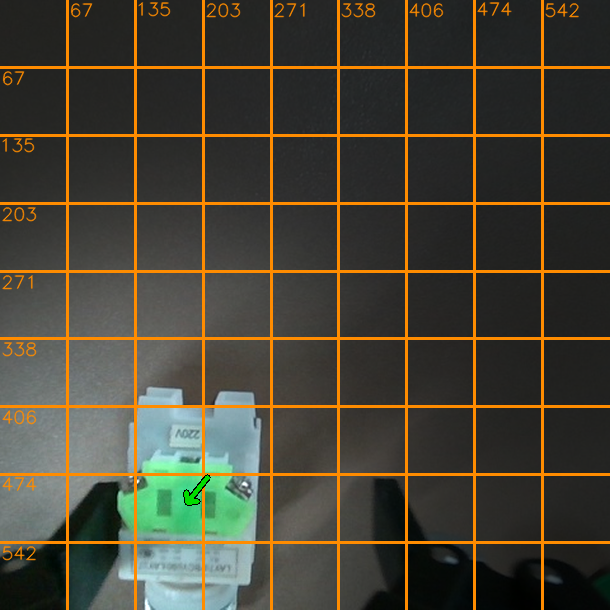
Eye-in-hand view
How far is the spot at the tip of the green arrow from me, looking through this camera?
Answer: 13.2 cm.
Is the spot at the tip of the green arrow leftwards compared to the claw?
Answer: Yes.
